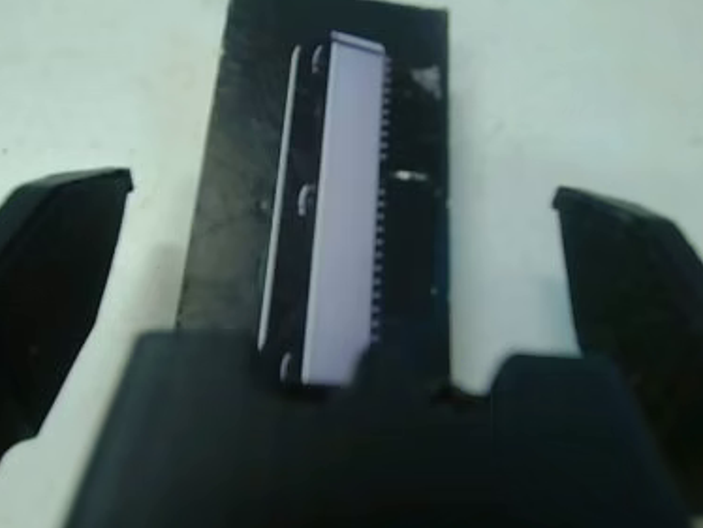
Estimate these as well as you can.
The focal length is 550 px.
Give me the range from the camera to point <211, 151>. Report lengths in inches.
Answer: 4.8 in.
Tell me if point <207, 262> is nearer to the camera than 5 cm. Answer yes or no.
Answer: No.
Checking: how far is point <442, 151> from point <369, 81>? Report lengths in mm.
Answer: 24 mm.
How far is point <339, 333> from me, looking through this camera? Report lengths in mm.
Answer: 110 mm.
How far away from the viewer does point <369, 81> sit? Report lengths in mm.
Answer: 128 mm.
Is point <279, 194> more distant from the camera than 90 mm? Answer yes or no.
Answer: Yes.
